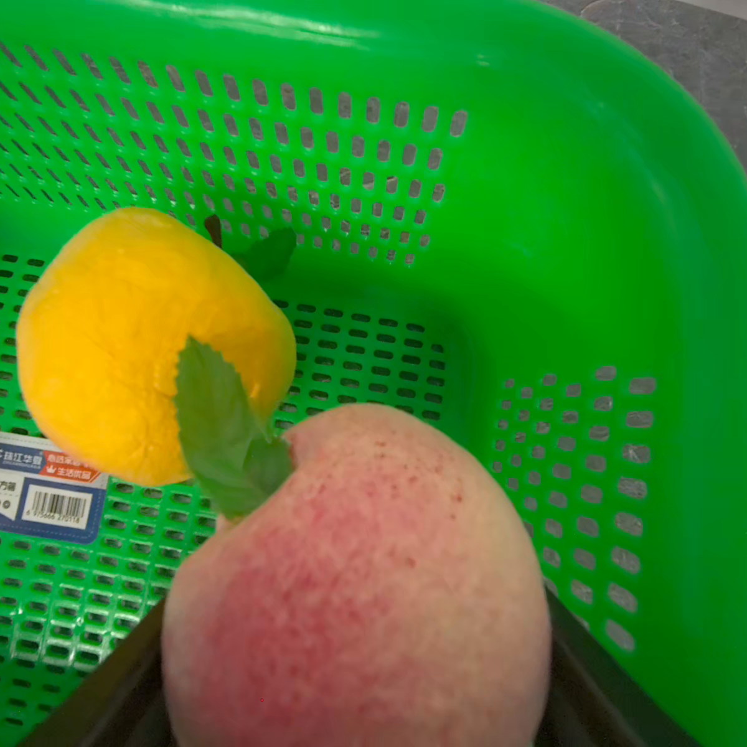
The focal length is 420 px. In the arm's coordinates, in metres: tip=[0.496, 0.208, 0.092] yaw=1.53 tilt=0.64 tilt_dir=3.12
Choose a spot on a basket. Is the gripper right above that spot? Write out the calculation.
Basket: at (587, 225)
Spot straight below the gripper: (355, 536)
Gap right in the image ≈ 0.056 m
Gap up in the image ≈ 0.083 m
Image right, in the arm's axes = (cos(yaw), sin(yaw)) = (cos(1.53), sin(1.53)) = (0.041, 0.999)
Image up, in the arm's axes = (-sin(yaw), cos(yaw)) = (-0.999, 0.041)
Move = gap right × image right + gap up × image up = 0.056 × (0.041, 0.999) + 0.083 × (-0.999, 0.041) = (-0.081, 0.059) m
Target = tip + move = (0.496, 0.208) + (-0.081, 0.059) = (0.415, 0.267) m
Length of the move = √((-0.081)² + 0.059²) = 0.100 m
Lined up (within 0.02 m)? 0.100 ≥ 0.02, so no
